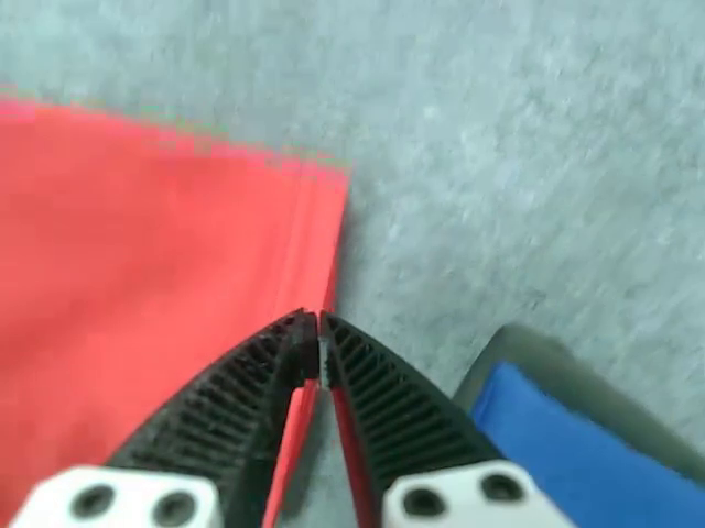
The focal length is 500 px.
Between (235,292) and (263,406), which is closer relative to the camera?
(263,406)

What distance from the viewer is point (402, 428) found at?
0.09m

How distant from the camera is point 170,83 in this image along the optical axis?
18.6 cm

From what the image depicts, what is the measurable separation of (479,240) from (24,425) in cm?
18.4

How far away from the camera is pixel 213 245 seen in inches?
7.21

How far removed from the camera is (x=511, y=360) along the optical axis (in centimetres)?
16.7

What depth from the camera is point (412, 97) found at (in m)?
0.20

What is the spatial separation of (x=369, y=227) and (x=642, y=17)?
0.484ft

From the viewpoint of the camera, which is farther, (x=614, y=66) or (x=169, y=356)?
(x=614, y=66)

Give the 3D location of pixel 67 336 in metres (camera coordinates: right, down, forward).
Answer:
(-0.100, 0.028, 0.180)

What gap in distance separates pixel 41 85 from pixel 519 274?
19.6 cm

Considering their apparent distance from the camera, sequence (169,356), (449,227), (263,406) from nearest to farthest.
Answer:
(263,406) < (169,356) < (449,227)

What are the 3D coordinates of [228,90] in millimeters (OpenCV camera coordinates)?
(-44, -63, 189)

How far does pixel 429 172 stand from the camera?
20.2 centimetres

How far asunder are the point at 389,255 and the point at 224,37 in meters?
0.10

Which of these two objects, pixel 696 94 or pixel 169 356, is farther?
pixel 696 94

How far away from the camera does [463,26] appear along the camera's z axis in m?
0.20

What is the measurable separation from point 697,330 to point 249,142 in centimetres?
21.0

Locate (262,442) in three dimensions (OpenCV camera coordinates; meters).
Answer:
(-0.016, 0.035, 0.094)

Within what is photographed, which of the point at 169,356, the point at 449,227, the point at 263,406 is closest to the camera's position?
the point at 263,406

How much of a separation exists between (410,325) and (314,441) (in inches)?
2.35

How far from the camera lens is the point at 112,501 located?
0.07 meters

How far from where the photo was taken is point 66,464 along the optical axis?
6.94 inches
